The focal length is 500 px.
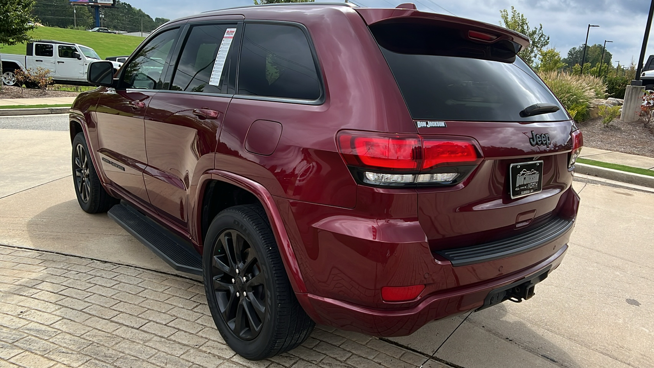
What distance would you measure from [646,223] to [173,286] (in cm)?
502

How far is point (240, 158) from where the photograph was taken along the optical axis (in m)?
2.52

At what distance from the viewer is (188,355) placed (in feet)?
9.00

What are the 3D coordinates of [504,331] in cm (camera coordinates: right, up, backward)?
(112, -93, -314)

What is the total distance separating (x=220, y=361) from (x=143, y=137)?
172 centimetres

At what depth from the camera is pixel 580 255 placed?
452 cm

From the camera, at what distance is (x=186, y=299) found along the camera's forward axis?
3401 mm

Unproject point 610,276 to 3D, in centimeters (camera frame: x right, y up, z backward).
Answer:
(232, -76, -406)

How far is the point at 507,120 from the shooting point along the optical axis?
2379 mm

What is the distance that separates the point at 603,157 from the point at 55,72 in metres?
22.2

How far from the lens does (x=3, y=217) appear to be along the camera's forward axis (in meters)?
4.99

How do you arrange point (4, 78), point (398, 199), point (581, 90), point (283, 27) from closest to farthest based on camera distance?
point (398, 199), point (283, 27), point (581, 90), point (4, 78)

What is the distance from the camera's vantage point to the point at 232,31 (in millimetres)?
3024

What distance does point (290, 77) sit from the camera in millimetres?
2498

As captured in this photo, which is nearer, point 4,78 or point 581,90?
point 581,90

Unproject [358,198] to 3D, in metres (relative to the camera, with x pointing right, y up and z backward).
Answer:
(0.13, -0.06, -2.04)

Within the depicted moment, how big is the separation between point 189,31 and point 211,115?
98cm

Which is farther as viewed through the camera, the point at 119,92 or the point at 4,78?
the point at 4,78

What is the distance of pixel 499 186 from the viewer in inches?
90.4

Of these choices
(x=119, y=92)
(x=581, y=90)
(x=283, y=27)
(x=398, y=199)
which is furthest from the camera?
(x=581, y=90)

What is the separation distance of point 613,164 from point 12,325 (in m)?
8.75

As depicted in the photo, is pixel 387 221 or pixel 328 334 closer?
pixel 387 221

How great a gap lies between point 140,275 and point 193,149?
134 centimetres
